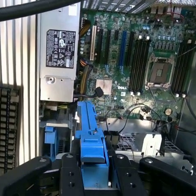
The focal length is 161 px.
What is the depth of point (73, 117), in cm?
41.0
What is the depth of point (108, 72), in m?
0.451
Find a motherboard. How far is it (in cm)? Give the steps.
Location: (136, 52)
Endpoints: (83, 59), (191, 64)
Size in the image = sqrt((191 - 83)**2 + (64 - 59)**2) = 108 px
Real size ~ 30.7 cm
Depth = focal length * real size / size in the image = 161 * 30.7 / 108 = 45.8 cm
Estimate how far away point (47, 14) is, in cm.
27.0
